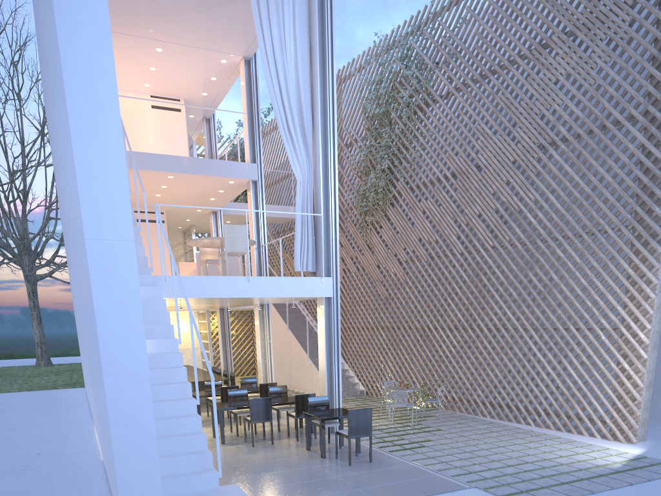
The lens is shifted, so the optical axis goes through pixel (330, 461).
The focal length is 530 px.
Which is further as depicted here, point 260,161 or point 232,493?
point 260,161

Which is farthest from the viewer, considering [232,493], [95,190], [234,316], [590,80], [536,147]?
[234,316]

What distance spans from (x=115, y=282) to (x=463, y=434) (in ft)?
11.0

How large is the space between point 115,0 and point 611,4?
4.03 metres

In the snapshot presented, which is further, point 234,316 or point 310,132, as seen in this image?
point 234,316

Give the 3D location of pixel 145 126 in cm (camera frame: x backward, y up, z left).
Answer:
(-651, 410, 227)

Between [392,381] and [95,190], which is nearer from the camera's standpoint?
[95,190]

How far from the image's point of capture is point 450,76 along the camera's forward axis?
530cm

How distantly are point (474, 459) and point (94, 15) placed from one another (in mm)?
3250

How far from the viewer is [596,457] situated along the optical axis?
13.0 ft

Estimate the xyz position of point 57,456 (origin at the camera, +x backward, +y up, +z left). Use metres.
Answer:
(-4.43, 0.04, 2.27)

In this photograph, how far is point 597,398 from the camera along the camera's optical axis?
459 centimetres

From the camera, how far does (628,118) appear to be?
13.2 ft

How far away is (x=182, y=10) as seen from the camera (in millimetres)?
4745

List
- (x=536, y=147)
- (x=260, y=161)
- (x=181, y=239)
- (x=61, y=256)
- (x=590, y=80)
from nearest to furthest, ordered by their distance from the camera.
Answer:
1. (x=590, y=80)
2. (x=536, y=147)
3. (x=260, y=161)
4. (x=181, y=239)
5. (x=61, y=256)

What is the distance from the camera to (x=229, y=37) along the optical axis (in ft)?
17.1

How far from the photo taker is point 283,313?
8241 millimetres

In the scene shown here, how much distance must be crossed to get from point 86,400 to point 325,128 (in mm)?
5156

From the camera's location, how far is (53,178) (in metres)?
13.1

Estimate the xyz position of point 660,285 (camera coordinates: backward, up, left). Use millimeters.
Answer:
(-4087, 1358, -2541)

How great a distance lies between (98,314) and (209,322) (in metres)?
7.12

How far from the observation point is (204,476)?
3030mm

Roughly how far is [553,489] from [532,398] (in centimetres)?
205
